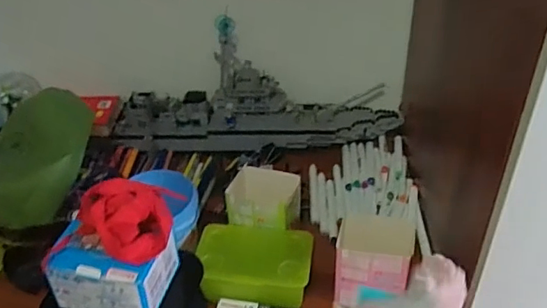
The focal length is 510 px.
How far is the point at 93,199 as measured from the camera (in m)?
0.607

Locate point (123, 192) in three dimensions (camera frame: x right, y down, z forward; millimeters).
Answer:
(-182, 47, 621)

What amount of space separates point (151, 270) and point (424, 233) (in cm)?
45.8

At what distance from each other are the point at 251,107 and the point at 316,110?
0.430 ft

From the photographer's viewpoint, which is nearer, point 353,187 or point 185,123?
point 353,187

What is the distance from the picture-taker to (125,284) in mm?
615

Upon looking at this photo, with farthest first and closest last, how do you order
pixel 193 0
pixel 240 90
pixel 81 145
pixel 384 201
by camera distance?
1. pixel 193 0
2. pixel 240 90
3. pixel 384 201
4. pixel 81 145

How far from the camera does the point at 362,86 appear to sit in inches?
41.03

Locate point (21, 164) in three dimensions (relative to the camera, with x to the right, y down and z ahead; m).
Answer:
(-0.400, 0.016, 0.808)

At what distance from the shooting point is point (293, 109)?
1028 mm

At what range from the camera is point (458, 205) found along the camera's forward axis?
2.270ft

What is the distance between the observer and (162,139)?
3.348 ft

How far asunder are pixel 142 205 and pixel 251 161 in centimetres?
42.9

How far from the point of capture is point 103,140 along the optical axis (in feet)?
3.522

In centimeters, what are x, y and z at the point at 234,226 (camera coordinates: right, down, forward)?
(-6.0, 11.3, 79.2)

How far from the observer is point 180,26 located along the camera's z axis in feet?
4.204

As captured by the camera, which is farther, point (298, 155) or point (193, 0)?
point (193, 0)

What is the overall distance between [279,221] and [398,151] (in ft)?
1.201

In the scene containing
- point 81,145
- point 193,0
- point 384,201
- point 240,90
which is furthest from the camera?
point 193,0

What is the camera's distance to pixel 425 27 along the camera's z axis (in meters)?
0.884

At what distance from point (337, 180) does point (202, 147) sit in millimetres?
280

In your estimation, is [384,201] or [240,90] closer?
[384,201]

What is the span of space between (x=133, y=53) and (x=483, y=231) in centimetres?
95.1
